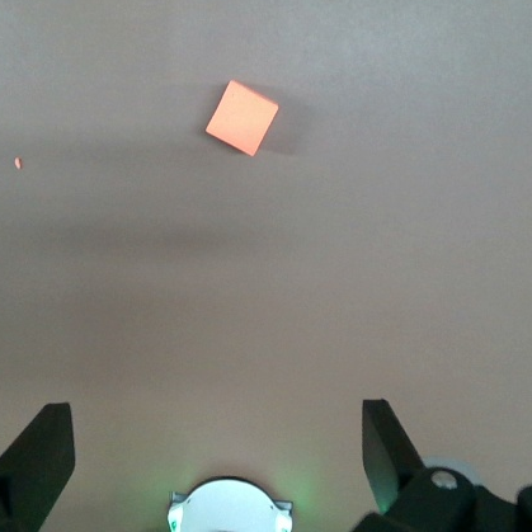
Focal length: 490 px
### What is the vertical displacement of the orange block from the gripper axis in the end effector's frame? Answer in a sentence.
The gripper's vertical error to the orange block, expressed in its own frame, is 138 mm up.

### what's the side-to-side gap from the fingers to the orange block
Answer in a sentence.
Lining my fingers up with the orange block takes a sideways move of 6 mm right.

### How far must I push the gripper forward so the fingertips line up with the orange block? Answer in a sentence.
The fingertips would draw level with the orange block after a forward move of 384 mm.

